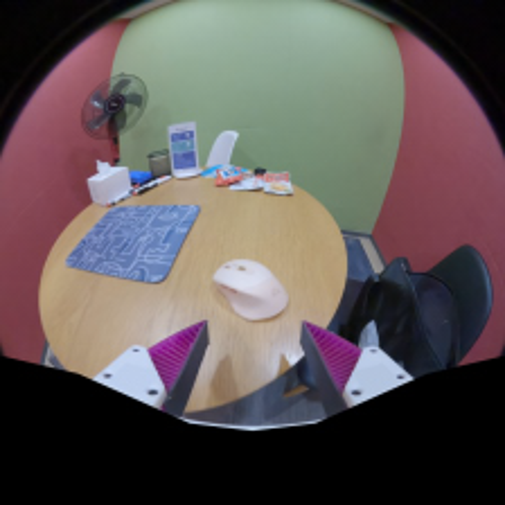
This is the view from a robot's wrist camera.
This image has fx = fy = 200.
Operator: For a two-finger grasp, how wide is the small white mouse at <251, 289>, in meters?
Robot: about 0.070 m
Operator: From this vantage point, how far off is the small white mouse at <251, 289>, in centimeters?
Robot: about 24.0 cm
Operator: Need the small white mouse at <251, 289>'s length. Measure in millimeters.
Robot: about 100 mm
